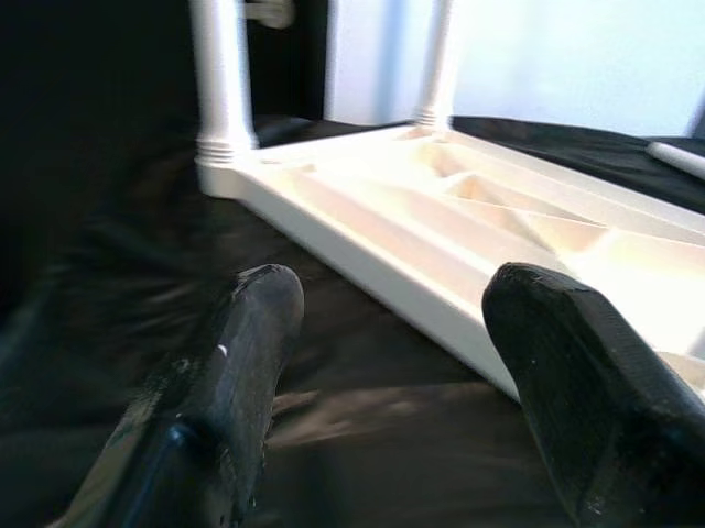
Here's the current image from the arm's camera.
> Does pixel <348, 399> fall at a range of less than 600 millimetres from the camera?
Yes
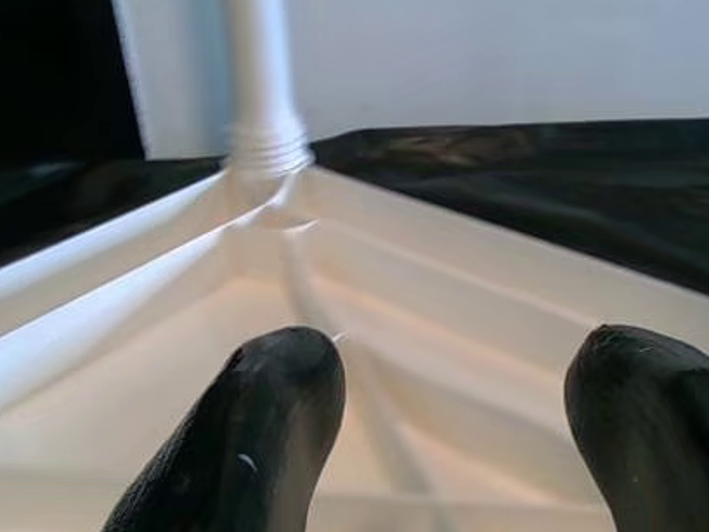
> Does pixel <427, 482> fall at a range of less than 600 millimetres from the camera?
Yes
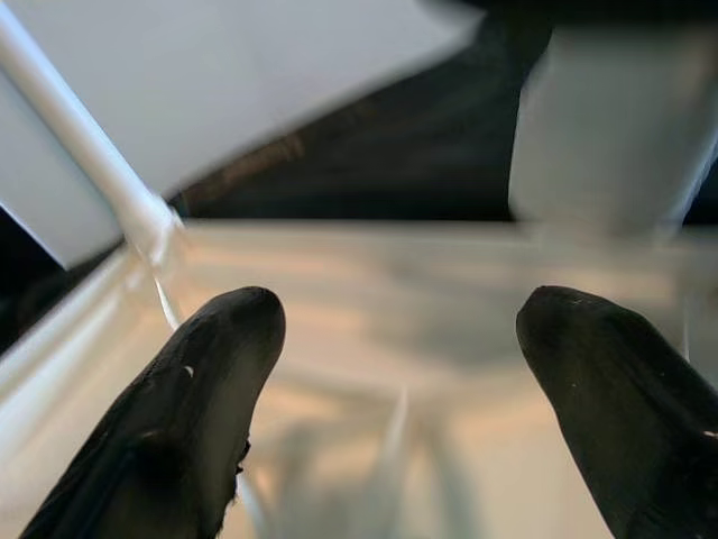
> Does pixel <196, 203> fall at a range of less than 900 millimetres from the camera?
Yes
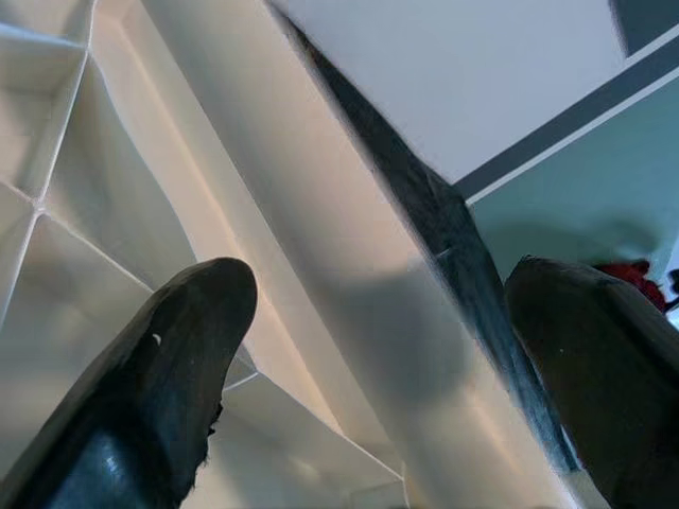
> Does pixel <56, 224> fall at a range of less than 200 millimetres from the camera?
Yes
